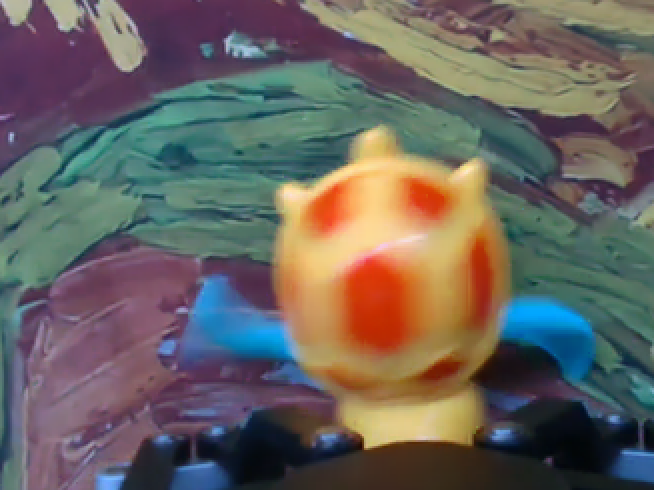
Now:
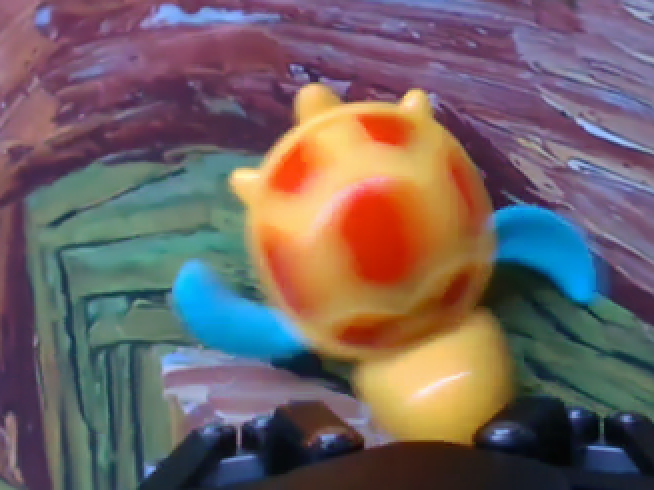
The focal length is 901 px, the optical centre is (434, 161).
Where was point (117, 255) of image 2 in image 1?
out of view
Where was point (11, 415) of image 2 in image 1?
out of view
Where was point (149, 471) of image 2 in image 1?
out of view
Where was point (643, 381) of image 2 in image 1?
out of view
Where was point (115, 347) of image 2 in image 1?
out of view
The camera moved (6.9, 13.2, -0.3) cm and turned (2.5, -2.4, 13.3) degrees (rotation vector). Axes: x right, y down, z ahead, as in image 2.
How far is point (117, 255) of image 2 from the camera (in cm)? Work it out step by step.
Same point in image 1: out of view, so can't triangulate
Estimated depth ≈ 28.4 cm
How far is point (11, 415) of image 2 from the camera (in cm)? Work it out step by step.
Same point in image 1: out of view, so can't triangulate
Estimated depth ≈ 28.4 cm
